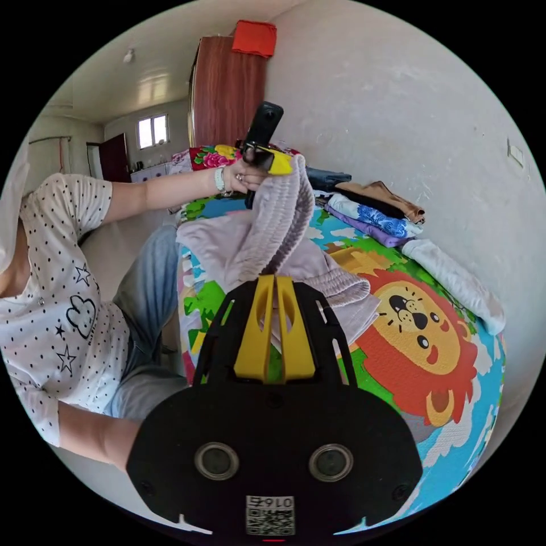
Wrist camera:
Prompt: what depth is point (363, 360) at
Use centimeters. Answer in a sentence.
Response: In camera coordinates, point (363, 360) has a depth of 25.9 cm.

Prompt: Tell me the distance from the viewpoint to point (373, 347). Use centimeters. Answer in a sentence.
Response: The distance between the lens and point (373, 347) is 27.8 cm.

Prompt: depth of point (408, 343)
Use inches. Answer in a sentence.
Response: Looking through the camera, point (408, 343) is about 10.8 in away.

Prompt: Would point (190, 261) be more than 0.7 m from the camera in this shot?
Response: Nope

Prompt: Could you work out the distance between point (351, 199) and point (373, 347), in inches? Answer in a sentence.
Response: The Euclidean distance from point (351, 199) to point (373, 347) measures 30.5 in.

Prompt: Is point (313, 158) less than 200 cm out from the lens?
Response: Yep

